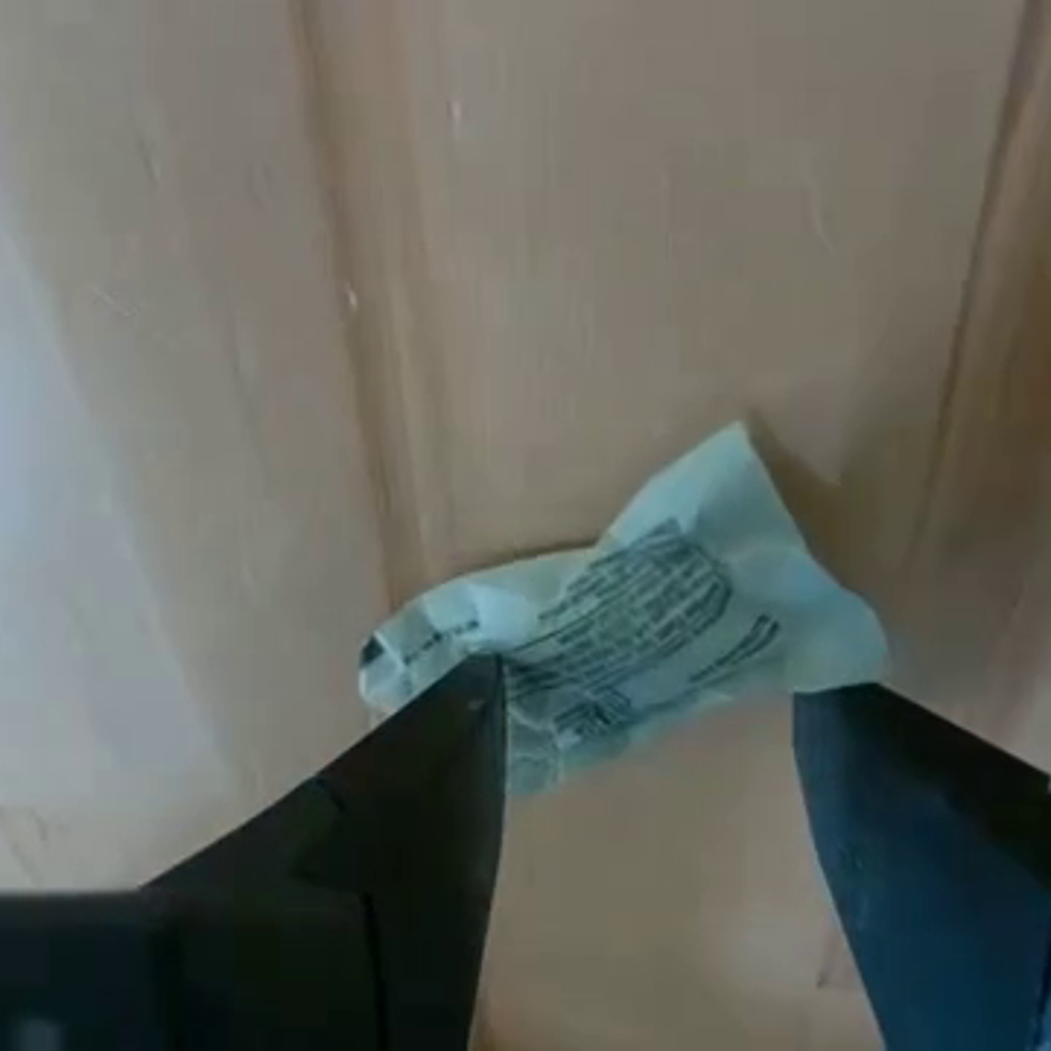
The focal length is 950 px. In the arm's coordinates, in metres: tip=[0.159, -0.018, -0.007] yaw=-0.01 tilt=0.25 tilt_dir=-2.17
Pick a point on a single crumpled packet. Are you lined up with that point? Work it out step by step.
Single crumpled packet: at (620, 620)
Where the gripper would land: (656, 699)
Gap right in the image ≈ -0.004 m
Gap up in the image ≈ 0.012 m
Image right, in the arm's axes = (cos(yaw), sin(yaw)) = (cos(-0.01), sin(-0.01)) = (1.000, -0.010)
Image up, in the arm's axes = (-sin(yaw), cos(yaw)) = (0.010, 1.000)
Move = gap right × image right + gap up × image up = -0.004 × (1.000, -0.010) + 0.012 × (0.010, 1.000) = (-0.004, 0.012) m
Target = tip + move = (0.159, -0.018) + (-0.004, 0.012) = (0.155, -0.006) m
Distance to move = √((-0.004)² + 0.012²) = 0.013 m
Lined up (within 0.02 m)? 0.013 < 0.02, so yes
